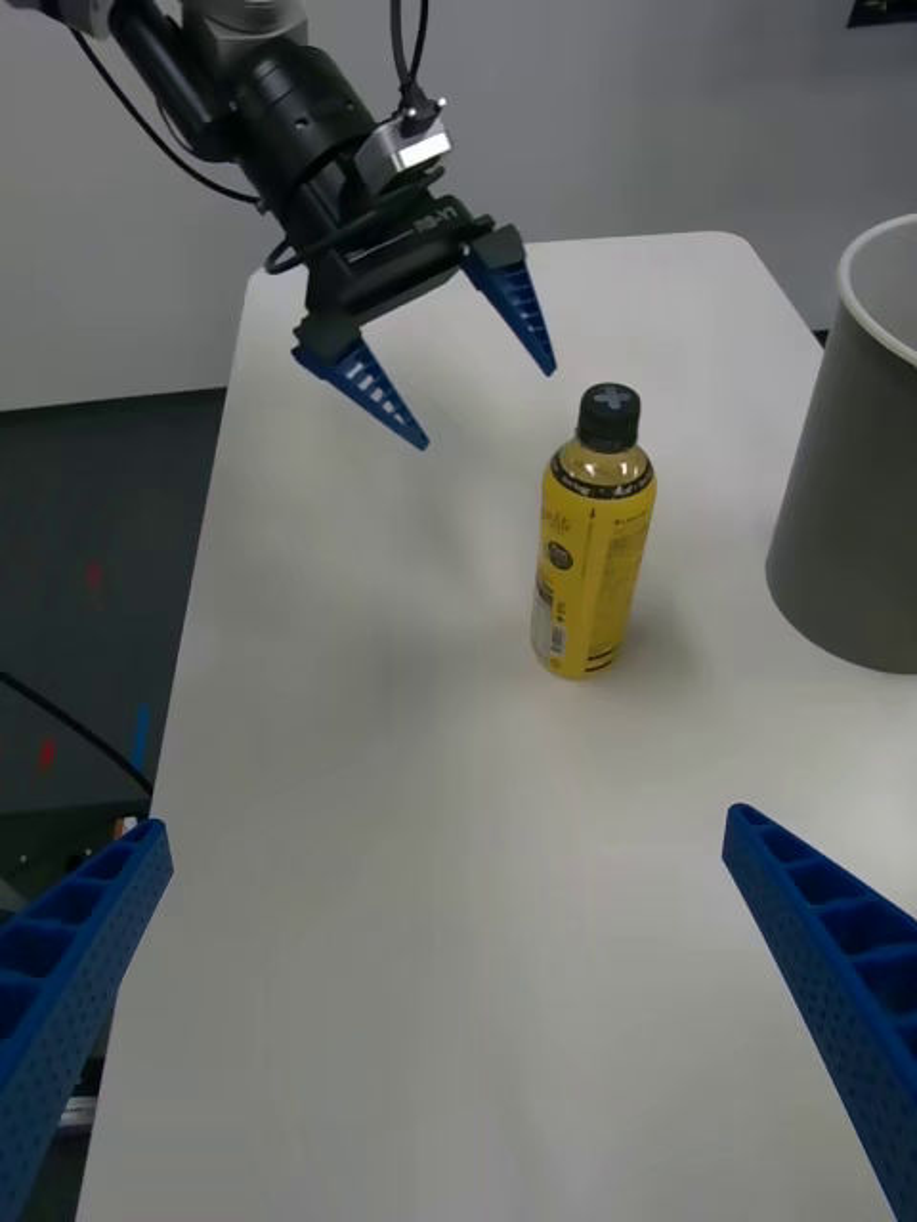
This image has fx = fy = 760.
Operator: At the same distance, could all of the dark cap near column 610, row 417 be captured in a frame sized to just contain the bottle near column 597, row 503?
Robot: yes
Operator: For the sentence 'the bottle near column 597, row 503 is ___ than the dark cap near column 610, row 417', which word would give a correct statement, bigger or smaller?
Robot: bigger
